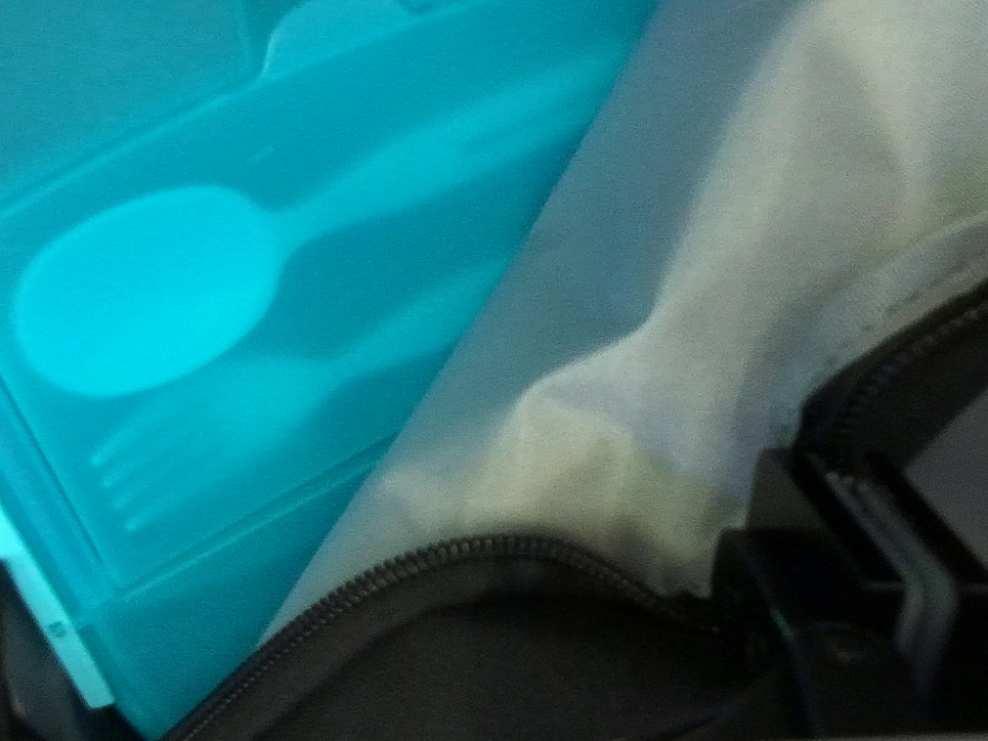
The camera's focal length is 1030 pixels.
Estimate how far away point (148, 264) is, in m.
0.19
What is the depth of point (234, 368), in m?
0.21
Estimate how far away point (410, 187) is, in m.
0.21
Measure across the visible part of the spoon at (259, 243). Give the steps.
Physical size: about 12.9 cm
Edges: (20, 344), (596, 103)
Size in pixels = sqrt((596 - 20)^2 + (344 - 103)^2) = 624 px
